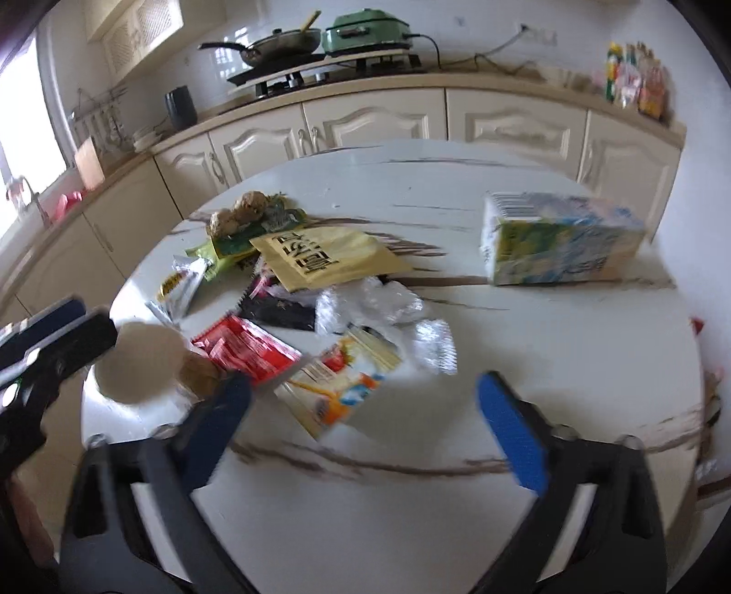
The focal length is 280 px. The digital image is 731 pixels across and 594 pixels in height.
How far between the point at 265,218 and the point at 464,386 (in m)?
0.21

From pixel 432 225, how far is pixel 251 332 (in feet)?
0.52

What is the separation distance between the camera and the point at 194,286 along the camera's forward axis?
0.652ft

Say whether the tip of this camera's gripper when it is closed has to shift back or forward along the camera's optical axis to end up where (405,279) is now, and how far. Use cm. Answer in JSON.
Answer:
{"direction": "forward", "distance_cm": 5.3}

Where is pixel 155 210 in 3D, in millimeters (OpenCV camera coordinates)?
(-909, -360, 952)

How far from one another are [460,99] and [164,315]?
0.75 meters

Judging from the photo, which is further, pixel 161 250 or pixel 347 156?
pixel 347 156

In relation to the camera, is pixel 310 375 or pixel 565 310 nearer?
pixel 310 375

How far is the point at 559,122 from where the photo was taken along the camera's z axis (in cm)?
50.0

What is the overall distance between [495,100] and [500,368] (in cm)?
70.9

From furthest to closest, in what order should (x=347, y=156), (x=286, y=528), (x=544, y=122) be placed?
1. (x=544, y=122)
2. (x=347, y=156)
3. (x=286, y=528)

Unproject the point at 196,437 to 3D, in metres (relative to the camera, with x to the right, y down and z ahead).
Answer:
(-0.051, 0.044, 0.067)

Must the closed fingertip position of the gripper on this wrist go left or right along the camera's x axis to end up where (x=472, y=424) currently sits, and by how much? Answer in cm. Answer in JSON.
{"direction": "right", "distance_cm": 4.9}

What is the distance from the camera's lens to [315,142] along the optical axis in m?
0.75

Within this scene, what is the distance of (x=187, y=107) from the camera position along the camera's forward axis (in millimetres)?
937

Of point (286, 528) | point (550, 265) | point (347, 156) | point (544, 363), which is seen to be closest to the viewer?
point (286, 528)

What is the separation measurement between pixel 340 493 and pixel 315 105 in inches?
33.25

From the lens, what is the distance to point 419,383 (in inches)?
5.17

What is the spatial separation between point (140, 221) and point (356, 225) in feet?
3.81

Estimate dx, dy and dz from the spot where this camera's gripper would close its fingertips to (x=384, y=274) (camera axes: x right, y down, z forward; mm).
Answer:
(11, -46, 25)

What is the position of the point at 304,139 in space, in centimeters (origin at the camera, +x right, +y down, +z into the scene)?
(-17.7, -46.4, 75.1)

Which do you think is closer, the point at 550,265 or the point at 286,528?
the point at 286,528

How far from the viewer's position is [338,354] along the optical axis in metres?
0.12

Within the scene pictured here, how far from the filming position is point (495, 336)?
0.14 m

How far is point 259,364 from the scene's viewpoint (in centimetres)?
14.6

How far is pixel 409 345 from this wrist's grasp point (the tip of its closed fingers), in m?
0.02

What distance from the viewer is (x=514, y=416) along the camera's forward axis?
0.256 feet
